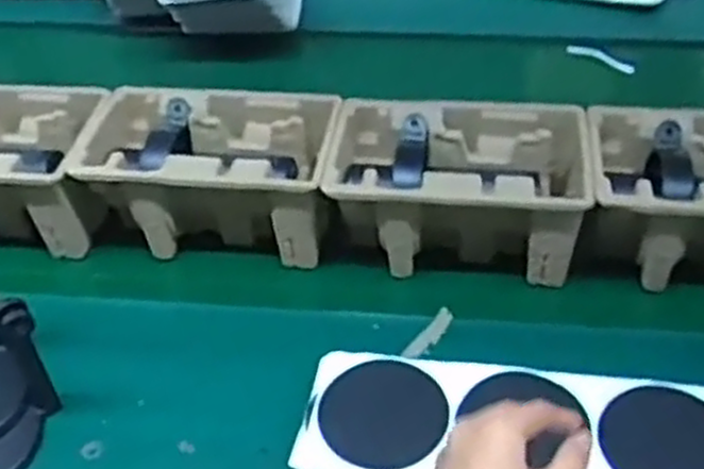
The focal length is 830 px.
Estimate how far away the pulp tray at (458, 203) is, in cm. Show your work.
Endpoints: (320, 186), (593, 188)
Real size ≈ 24.8 cm
Apparent size = sqrt((593 - 320)^2 + (188 - 186)^2) = 273 px
Depth = focal length * real size / apparent size = 830 * 24.8 / 273 = 75.4 cm
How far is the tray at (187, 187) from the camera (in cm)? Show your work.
Endpoints: (67, 168), (319, 186)
Real size ≈ 23.8 cm
Apparent size = sqrt((319 - 67)^2 + (186 - 168)^2) = 253 px
Depth = focal length * real size / apparent size = 830 * 23.8 / 253 = 78.1 cm
